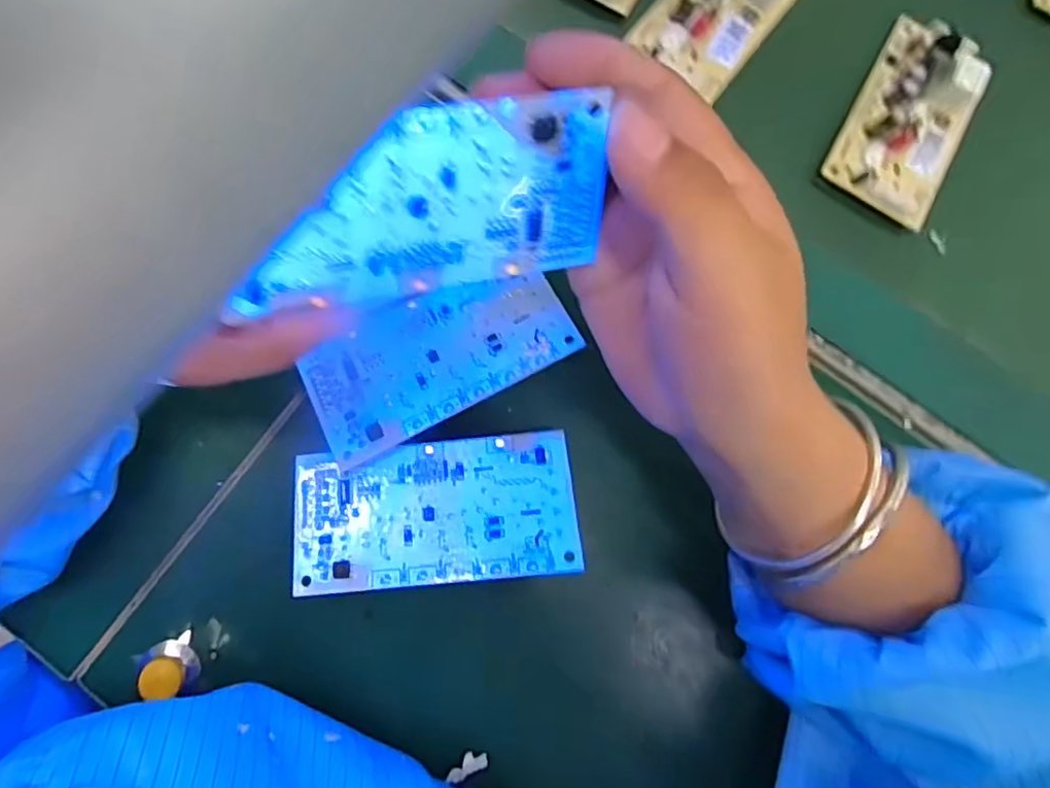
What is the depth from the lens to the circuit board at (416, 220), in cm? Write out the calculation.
Opposite edges: (223, 306), (600, 232)
Physical size across the view ≈ 10.8 cm
Size in the image = √((600 − 223)² + (306 − 232)²) = 384 px
Focal length ≈ 610 px
Distance from the camera = focal length × physical size / size in the image = 610 × 10.8 / 384 = 17.2 cm
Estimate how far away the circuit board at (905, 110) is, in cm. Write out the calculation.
Opposite edges: (957, 32), (868, 208)
Physical size across the view ≈ 10.1 cm
Size in the image = √((957 − 868)² + (208 − 32)²) = 197 px
Distance from the camera = focal length × physical size / size in the image = 610 × 10.1 / 197 = 31.3 cm
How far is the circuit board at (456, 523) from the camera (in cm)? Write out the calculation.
Opposite edges: (292, 525), (575, 501)
Physical size across the view ≈ 11.7 cm
Size in the image = √((575 − 292)² + (525 − 501)²) = 284 px
Distance from the camera = focal length × physical size / size in the image = 610 × 11.7 / 284 = 25.1 cm
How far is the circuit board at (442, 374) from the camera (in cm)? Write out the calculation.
Opposite edges: (317, 419), (555, 292)
Physical size across the view ≈ 11.5 cm
Size in the image = √((555 − 317)² + (419 − 292)²) = 270 px
Distance from the camera = focal length × physical size / size in the image = 610 × 11.5 / 270 = 26.0 cm
